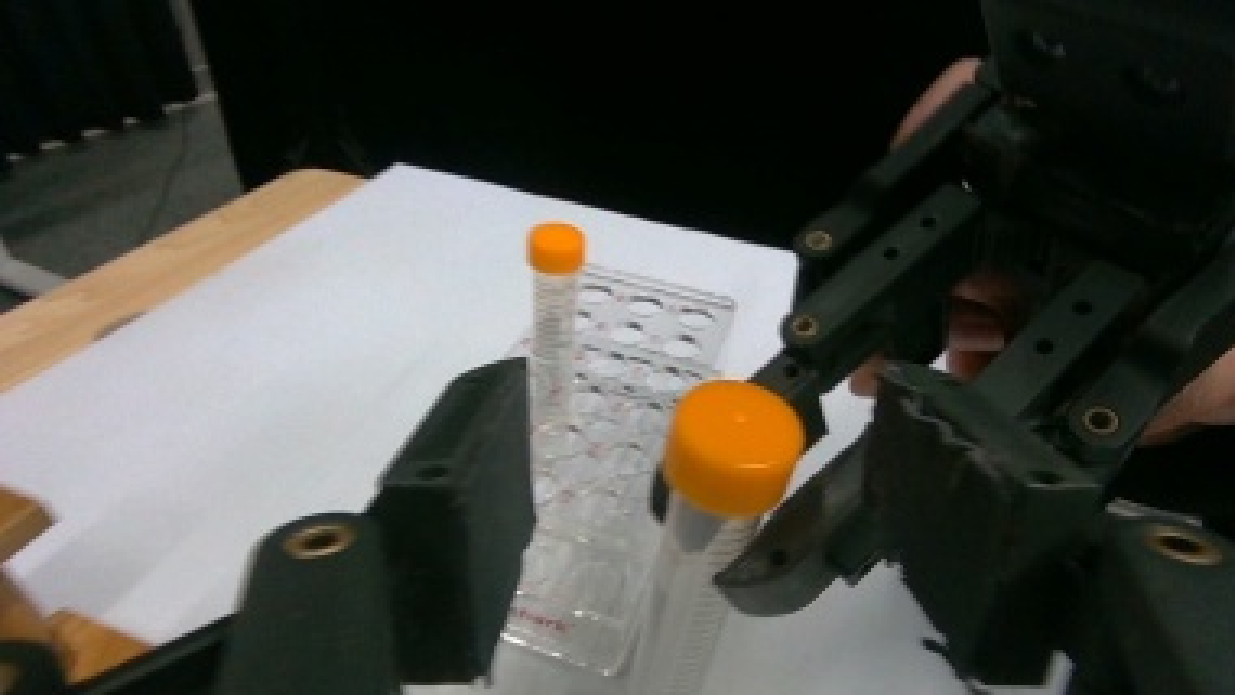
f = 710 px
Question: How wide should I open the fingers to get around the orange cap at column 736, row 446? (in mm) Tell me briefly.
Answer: Around 20 millimeters across.

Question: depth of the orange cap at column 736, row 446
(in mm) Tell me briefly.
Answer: Around 109 millimeters.

